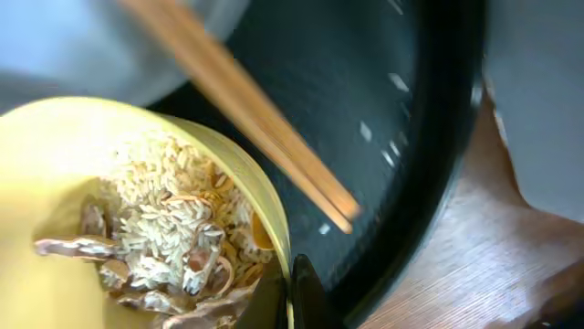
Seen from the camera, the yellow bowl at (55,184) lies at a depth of 11.0 centimetres.
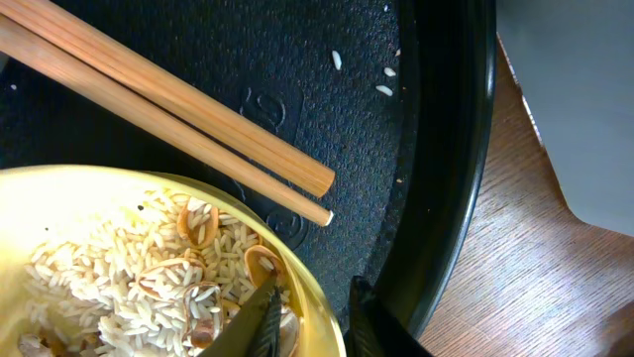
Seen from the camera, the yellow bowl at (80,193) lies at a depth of 10.1 centimetres.
